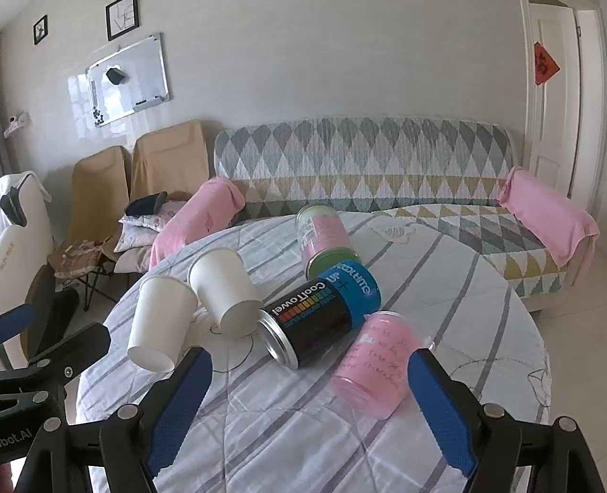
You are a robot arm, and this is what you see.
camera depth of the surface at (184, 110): 1.41 m
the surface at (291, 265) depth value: 0.41 m
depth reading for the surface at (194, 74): 1.31 m
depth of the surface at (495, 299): 0.29 m
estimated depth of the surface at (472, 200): 1.32 m
